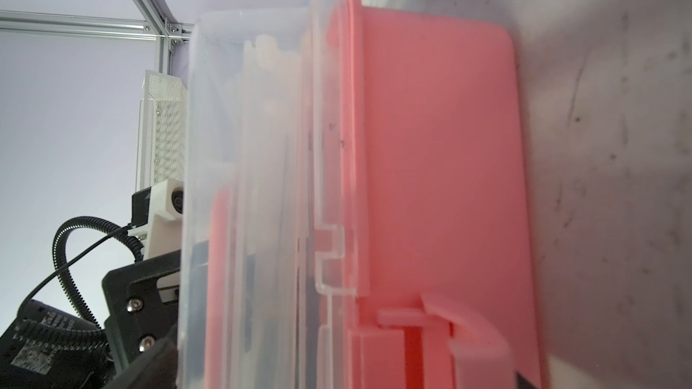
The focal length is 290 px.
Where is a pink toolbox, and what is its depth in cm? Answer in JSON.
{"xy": [363, 261], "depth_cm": 8.5}
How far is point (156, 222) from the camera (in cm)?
22.8
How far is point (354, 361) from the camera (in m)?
0.07
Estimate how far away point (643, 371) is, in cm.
7.5
